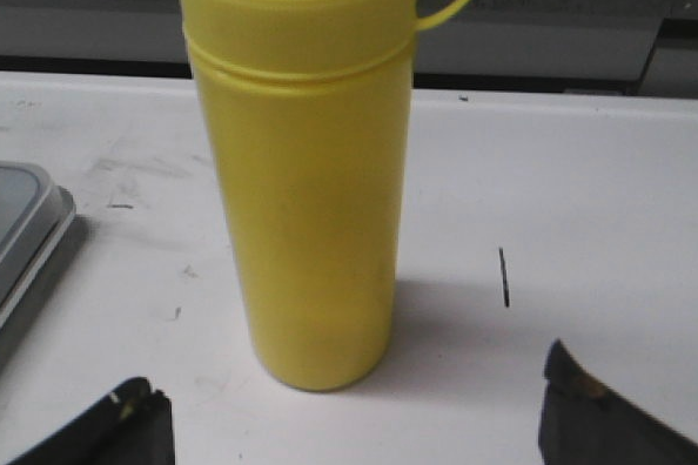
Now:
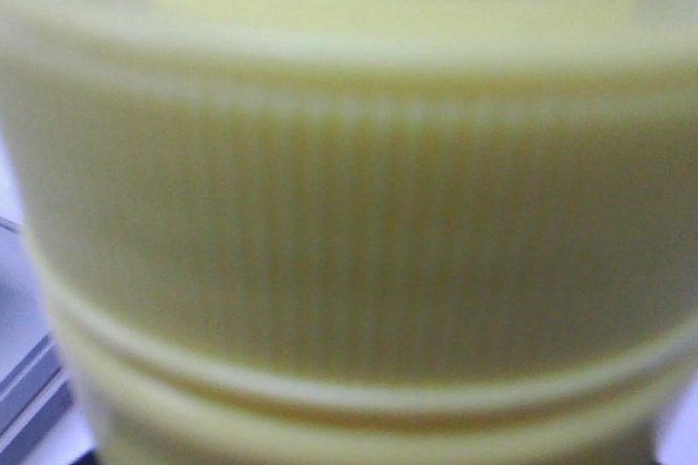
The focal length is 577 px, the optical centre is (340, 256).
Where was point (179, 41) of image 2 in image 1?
out of view
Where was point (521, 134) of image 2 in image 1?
out of view
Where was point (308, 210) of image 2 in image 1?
out of view
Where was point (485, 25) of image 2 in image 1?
out of view
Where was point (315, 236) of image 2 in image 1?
out of view
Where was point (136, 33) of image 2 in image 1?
out of view
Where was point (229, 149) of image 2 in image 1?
out of view
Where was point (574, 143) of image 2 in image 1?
out of view
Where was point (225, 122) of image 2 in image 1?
out of view
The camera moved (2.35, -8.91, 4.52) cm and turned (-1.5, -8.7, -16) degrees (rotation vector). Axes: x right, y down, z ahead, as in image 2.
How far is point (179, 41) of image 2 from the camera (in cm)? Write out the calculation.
Same point in image 1: out of view, so can't triangulate
Estimated depth ≈ 15.6 cm
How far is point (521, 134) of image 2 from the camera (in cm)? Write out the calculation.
Same point in image 1: out of view, so can't triangulate
Estimated depth ≈ 13.0 cm
